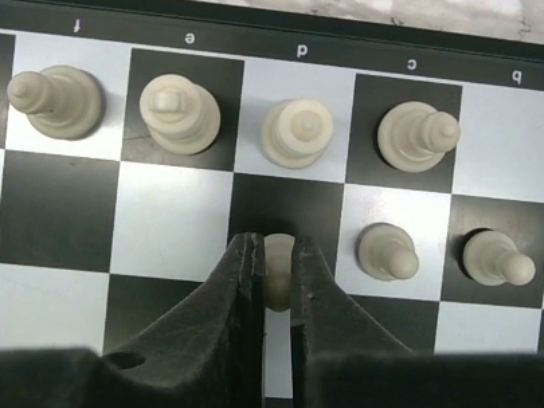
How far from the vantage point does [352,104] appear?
165mm

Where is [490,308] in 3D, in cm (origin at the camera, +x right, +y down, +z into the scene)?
(6.5, 3.1, 17.1)

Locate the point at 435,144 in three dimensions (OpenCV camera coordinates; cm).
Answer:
(3.9, -1.4, 13.5)

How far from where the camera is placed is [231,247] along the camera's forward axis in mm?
134

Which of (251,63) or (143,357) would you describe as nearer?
(143,357)

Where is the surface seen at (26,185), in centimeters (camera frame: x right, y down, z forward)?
(-6.8, -0.5, 16.4)

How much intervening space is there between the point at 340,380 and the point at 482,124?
14.8 centimetres

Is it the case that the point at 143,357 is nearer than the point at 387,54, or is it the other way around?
the point at 143,357

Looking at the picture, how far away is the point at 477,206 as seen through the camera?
0.552 ft

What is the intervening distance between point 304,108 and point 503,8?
96mm

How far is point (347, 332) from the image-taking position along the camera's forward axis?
0.085 metres

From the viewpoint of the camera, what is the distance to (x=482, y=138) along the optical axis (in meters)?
0.167

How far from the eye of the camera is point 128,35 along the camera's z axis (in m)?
0.162

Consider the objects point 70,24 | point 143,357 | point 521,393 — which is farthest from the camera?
point 70,24

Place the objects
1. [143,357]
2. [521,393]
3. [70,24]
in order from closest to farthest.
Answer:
[521,393]
[143,357]
[70,24]

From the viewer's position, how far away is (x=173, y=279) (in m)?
0.167

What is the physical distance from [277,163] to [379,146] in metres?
0.030

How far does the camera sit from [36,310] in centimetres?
16.7

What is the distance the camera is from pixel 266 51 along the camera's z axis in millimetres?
163

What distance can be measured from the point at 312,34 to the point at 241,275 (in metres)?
0.082

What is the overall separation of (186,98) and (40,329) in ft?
0.283

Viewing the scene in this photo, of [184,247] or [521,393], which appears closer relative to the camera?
[521,393]

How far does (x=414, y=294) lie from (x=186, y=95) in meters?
0.090
